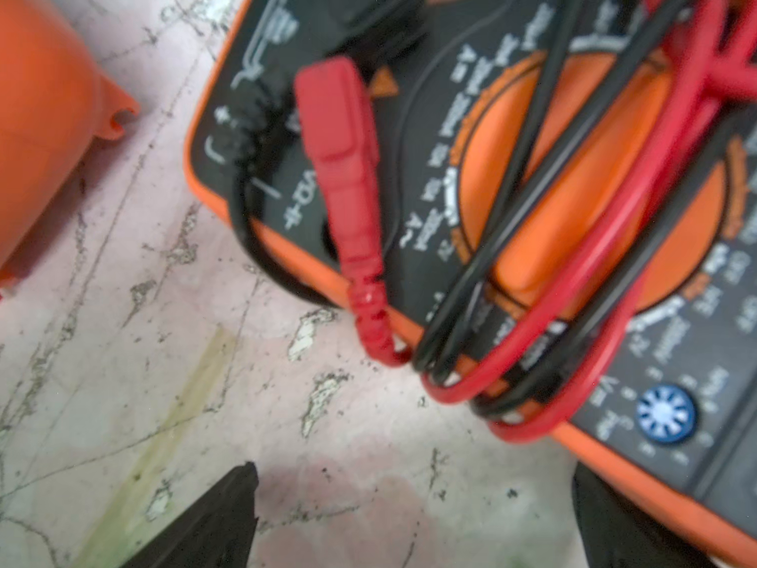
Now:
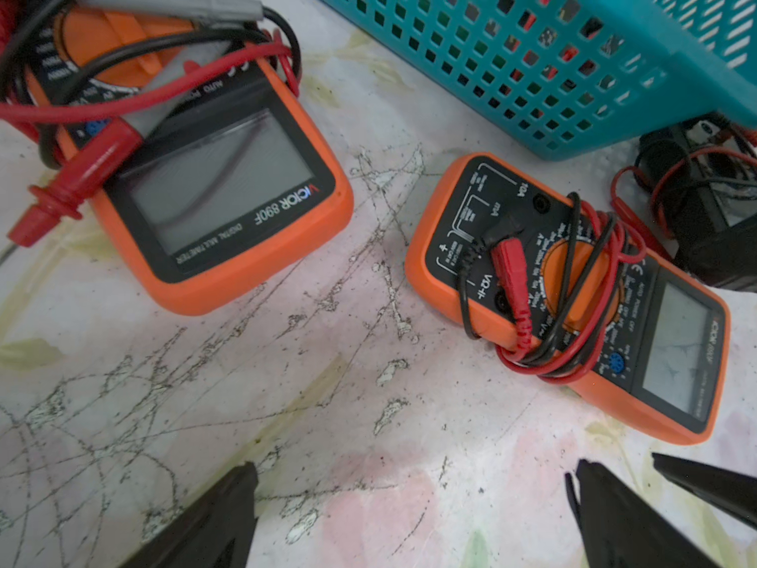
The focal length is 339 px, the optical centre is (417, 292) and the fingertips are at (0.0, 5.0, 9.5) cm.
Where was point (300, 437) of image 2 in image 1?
[193, 461]
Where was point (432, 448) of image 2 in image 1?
[408, 439]
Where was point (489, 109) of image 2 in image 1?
out of view
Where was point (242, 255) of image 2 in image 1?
out of view
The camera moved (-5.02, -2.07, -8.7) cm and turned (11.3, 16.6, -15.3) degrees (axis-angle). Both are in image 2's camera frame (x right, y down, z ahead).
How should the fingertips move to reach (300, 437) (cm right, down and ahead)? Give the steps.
Match in image 1: (193, 461)
Lens distortion: small
Without the rotation = (193, 461) rotated by (-11.3, -16.6, 15.3) degrees = (-115, 516)
Disparity in x = -115 - 300 = -415 px
Pixels from centre = -115 - 417 = -532 px
Depth = (focal length * move right - pixels from centre * move ahead) / disparity = (339 * (-5.02) - (-532) * (-8.7)) / (-415) = (-1701.78 - 4628.4) / (-415) = -6330.18 / (-415) = 15.3 cm
Right of the camera: about -5.3 cm
Down from the camera: about 6.1 cm
From the fingertips = (right, down, depth) - fingertips = (-5.3, 6.1, 15.3) - (0.0, 5.0, 9.5) = (-5.3, 1.1, 5.8) cm
If I closed now, would that point be between the fingertips? no
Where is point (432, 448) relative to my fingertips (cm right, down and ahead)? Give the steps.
Match in image 1: (408, 439)
Lens distortion: small
Without the rotation = (408, 439) rotated by (-11.3, -16.6, 15.3) degrees = (242, 518)
Disparity in x = 242 - 432 = -190 px
Pixels from centre = 242 - 417 = -175 px
Depth = (focal length * move right - pixels from centre * move ahead) / disparity = (339 * (-5.02) - (-175) * (-8.7)) / (-190) = (-1701.78 - 1522.5) / (-190) = -3224.28 / (-190) = 17.0 cm
Right of the camera: about 0.8 cm
Down from the camera: about 7.3 cm
From the fingertips = (right, down, depth) - fingertips = (0.8, 7.3, 17.0) - (0.0, 5.0, 9.5) = (0.8, 2.3, 7.5) cm
If I closed now, would that point be between the fingertips? no
